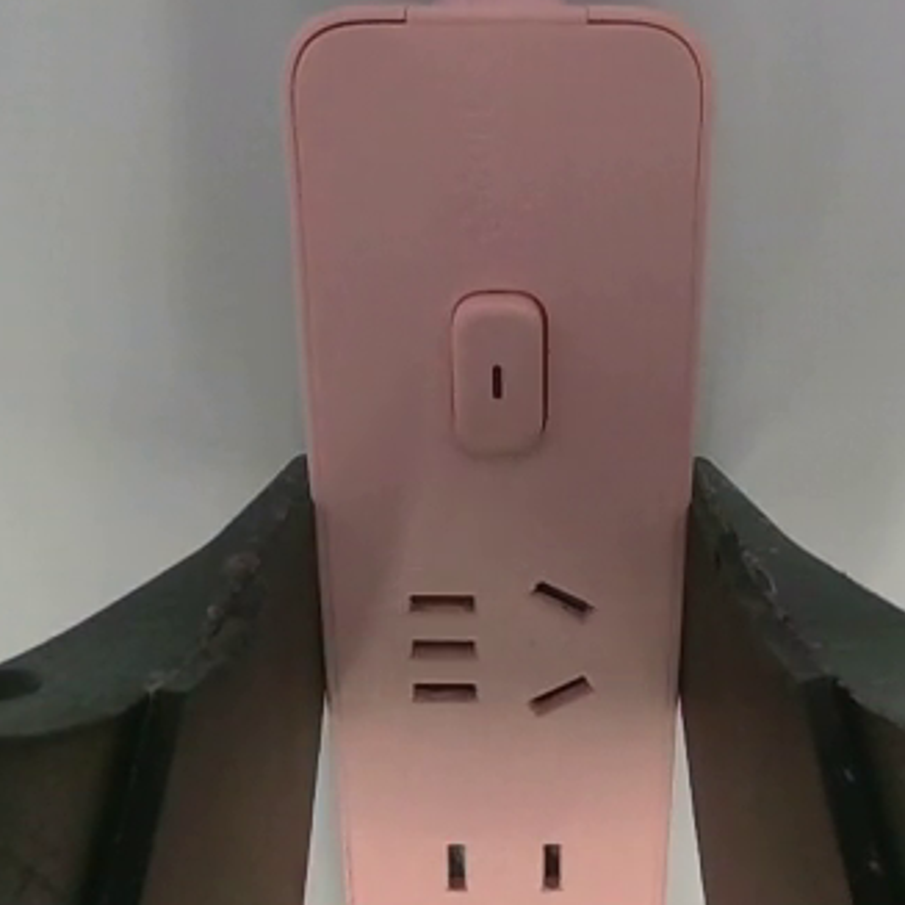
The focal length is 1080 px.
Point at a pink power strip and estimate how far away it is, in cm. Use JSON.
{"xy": [496, 142], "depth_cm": 11.1}
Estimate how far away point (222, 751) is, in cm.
8.4
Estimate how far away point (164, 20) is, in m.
0.133
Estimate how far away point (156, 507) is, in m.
0.158
